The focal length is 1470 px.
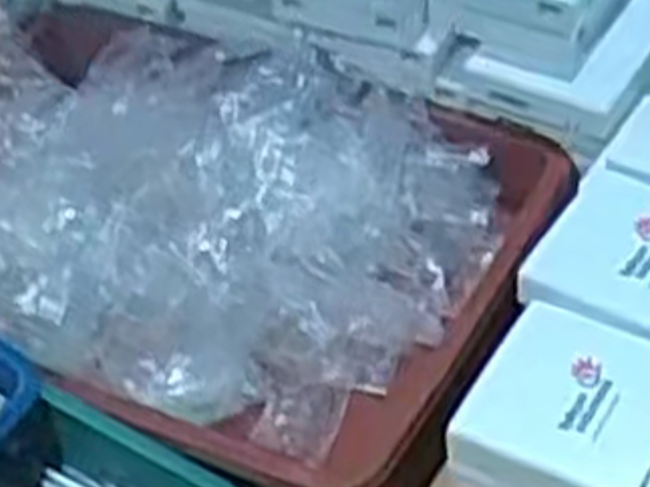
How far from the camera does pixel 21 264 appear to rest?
2.450 ft

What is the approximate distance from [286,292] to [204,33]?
7.52 inches

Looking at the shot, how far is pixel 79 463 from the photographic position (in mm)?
675

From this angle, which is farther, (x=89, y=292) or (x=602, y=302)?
(x=89, y=292)

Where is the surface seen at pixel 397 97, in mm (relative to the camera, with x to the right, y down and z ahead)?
(39, -78, 795)

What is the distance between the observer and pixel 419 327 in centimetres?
74.5

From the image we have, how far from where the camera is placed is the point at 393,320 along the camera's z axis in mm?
742

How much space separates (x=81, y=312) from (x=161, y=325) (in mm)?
52

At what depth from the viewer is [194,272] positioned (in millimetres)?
728

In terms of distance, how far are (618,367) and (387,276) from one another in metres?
0.162

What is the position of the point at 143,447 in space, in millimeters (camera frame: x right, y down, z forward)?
(-82, 92, 663)

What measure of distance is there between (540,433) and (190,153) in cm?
25.8

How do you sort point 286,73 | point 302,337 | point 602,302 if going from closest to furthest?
point 602,302 < point 302,337 < point 286,73

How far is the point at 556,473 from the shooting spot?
0.599 meters

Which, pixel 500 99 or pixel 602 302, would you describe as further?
pixel 500 99

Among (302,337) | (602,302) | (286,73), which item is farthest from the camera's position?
(286,73)

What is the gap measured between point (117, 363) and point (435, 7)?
9.70 inches

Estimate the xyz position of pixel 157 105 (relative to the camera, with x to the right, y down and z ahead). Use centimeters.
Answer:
(-8.8, -7.3, 78.9)

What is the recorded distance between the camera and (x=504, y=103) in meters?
0.771

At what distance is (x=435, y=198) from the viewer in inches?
29.88

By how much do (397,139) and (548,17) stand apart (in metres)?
0.103

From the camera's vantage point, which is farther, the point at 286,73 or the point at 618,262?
the point at 286,73

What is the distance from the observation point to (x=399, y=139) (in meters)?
0.787
